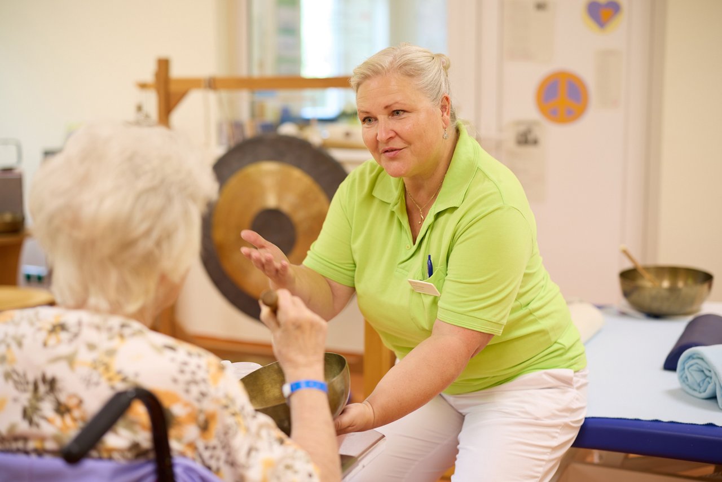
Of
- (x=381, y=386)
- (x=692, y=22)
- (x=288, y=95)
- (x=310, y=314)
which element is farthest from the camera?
(x=288, y=95)

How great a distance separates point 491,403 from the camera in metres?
1.52

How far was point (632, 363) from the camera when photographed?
1923 mm

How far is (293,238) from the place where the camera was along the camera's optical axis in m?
3.32

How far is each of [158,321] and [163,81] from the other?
1.14 meters

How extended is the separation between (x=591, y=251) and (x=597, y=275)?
11 cm

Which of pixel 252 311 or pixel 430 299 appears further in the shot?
pixel 252 311

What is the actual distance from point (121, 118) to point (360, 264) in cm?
280

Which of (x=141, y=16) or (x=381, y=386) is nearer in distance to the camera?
(x=381, y=386)

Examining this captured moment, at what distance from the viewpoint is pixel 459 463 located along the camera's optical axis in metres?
1.44

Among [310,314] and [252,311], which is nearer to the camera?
[310,314]

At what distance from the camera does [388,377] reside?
1319 millimetres

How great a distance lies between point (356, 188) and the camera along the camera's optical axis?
65.0 inches

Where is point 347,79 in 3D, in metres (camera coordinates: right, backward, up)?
(-0.05, -2.88, 0.63)

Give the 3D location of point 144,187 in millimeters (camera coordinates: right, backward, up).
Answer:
(-260, -881, 64)

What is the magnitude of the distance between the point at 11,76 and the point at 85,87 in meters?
0.60

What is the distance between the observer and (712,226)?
3.04 m

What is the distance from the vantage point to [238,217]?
11.2 ft

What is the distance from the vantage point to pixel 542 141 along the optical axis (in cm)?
328

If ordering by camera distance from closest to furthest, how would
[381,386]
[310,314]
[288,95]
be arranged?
[310,314]
[381,386]
[288,95]

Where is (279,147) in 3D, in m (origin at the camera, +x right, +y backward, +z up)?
(-0.36, -3.28, 0.42)

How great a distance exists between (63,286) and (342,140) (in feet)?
8.48

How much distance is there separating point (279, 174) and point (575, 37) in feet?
4.67
